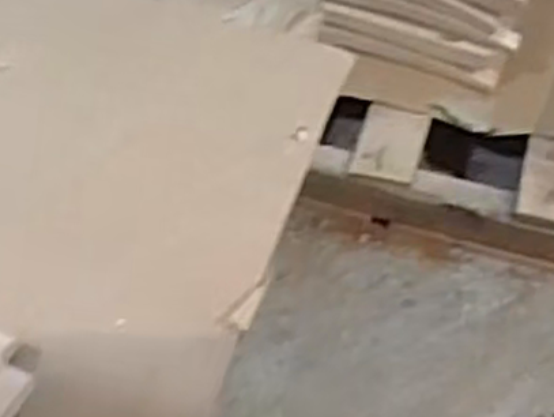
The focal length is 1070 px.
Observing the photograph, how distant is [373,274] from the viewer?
1.58 meters

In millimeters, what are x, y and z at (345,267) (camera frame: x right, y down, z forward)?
(101, 87, 1586)

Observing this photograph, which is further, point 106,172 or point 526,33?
point 526,33

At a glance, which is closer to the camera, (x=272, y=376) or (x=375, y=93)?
(x=272, y=376)

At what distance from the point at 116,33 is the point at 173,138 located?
108 mm

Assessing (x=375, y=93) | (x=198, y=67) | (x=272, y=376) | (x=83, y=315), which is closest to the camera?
(x=83, y=315)

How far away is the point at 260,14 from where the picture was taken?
2.806ft

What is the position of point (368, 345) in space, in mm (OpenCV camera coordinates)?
(128, 191, 1505)

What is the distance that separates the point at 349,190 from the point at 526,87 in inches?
12.32

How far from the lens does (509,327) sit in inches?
59.22

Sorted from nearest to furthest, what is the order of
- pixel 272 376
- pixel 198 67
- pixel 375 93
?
1. pixel 198 67
2. pixel 272 376
3. pixel 375 93

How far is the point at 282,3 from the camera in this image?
0.86m

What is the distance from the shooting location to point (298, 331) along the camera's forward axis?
1.49 m

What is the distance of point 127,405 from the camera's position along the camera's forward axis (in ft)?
2.15

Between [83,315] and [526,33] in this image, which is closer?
[83,315]

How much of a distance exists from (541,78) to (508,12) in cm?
12.2

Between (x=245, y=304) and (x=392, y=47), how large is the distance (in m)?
0.96

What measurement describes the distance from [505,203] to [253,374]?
42.3 centimetres

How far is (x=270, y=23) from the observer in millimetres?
851

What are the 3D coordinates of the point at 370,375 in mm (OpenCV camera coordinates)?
(129, 227, 1468)

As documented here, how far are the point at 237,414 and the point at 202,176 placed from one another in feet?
2.37

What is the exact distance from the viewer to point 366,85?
1585 millimetres

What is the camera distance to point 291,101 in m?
0.78
